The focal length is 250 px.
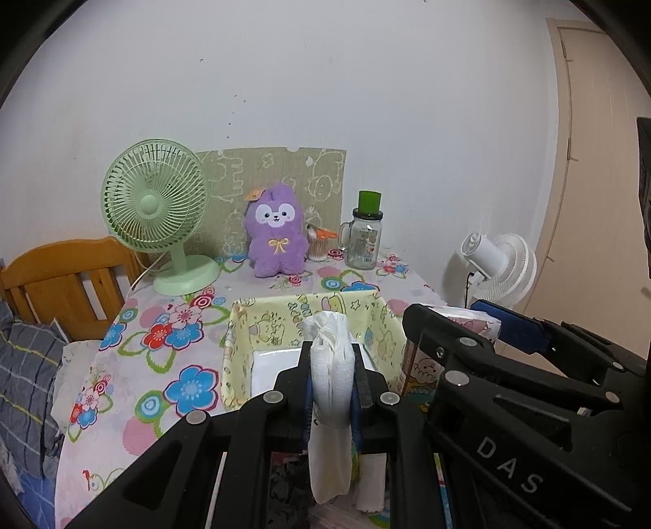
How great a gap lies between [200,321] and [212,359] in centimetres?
10.2

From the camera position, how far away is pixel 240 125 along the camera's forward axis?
0.491m

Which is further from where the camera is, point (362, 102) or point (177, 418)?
point (362, 102)

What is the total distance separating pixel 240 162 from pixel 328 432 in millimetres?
617

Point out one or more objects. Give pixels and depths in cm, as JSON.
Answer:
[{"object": "folded white cloth", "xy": [330, 401], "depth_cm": 8.9}, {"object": "yellow fabric bin", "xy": [244, 326], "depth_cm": 30.9}, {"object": "purple plush", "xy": [277, 236], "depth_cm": 53.6}, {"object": "table", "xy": [134, 358], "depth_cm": 30.7}, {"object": "green fan", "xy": [155, 204], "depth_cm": 33.1}]

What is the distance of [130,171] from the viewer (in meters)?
0.291

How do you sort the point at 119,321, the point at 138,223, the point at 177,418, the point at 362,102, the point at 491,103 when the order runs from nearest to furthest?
1. the point at 177,418
2. the point at 138,223
3. the point at 119,321
4. the point at 362,102
5. the point at 491,103

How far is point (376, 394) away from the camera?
77 millimetres

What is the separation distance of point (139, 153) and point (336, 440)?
0.468m

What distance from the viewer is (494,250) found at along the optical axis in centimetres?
67.0

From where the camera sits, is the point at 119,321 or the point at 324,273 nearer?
the point at 119,321

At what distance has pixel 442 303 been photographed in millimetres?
505

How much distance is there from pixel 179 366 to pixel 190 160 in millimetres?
334

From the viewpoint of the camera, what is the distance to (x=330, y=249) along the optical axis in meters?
0.672

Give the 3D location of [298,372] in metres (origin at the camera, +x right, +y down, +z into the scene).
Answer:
(-0.011, 0.034, 0.091)

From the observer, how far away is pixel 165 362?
31.4 centimetres

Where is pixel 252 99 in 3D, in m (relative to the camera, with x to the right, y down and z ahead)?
(-0.181, -0.447, 0.462)

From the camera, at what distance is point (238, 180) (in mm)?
561
